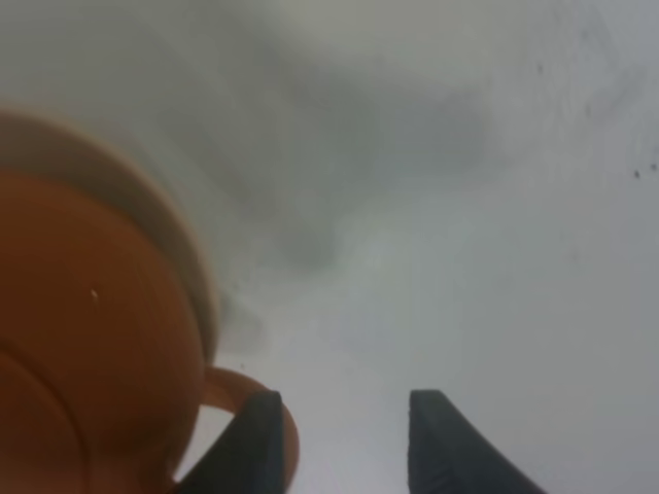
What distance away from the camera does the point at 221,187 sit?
158 mm

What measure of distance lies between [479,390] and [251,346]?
0.070 meters

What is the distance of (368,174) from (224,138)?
0.037m

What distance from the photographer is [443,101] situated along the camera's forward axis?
15.5 centimetres

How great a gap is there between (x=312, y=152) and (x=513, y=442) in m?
0.114

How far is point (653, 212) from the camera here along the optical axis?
0.567ft

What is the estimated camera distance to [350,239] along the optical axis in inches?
6.58

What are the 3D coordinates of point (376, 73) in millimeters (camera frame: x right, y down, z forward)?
(12, -41, 151)

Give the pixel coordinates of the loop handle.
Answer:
(232,385)

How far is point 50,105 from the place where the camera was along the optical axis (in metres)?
0.147

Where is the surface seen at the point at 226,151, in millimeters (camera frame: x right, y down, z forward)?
(-25, -23, 155)

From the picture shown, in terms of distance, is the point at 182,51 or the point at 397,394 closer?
the point at 182,51

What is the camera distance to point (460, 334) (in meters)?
0.182

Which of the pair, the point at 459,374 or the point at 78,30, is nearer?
the point at 78,30

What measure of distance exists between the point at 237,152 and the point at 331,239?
34 millimetres

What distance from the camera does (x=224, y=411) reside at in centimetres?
18.5

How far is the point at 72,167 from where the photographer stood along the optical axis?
15.3cm

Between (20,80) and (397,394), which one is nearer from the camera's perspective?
(20,80)
